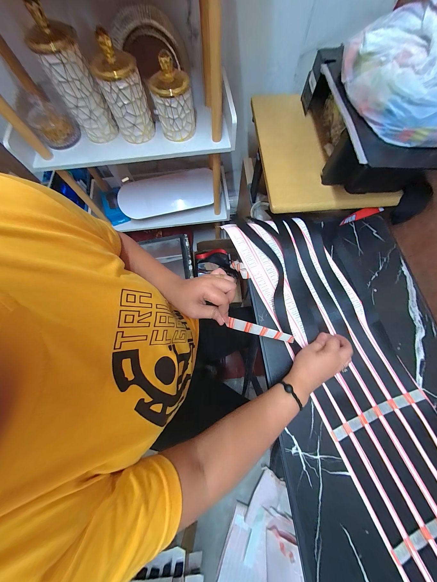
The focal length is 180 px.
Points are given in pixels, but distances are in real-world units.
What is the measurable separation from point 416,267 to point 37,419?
0.830m

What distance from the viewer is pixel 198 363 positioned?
468 mm

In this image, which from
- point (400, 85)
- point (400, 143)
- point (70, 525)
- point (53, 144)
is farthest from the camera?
point (53, 144)

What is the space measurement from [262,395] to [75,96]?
0.755 metres

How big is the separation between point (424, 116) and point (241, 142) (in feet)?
2.112

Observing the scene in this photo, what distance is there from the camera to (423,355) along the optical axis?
1.257 ft

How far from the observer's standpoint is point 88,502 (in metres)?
0.164

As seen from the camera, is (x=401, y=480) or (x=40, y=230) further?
(x=401, y=480)

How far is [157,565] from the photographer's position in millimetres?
517

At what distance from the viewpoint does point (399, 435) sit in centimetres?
34.3

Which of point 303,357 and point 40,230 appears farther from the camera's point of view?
point 303,357

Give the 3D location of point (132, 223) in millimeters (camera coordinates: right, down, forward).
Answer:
(-369, -289, 792)

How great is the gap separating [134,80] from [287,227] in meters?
0.479

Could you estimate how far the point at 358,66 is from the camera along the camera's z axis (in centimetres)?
36.4

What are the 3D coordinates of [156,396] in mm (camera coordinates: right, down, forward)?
(-82, 139, 242)

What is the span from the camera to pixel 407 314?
41.1 centimetres

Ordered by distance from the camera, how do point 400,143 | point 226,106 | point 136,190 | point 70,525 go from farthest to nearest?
point 136,190 > point 226,106 > point 400,143 > point 70,525

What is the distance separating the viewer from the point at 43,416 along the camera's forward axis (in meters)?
0.158

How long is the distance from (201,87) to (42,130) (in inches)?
18.64

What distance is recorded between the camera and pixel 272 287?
43.2 cm

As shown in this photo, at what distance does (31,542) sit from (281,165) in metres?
0.703

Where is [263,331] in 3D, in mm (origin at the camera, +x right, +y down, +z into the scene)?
(84, 75, 341)
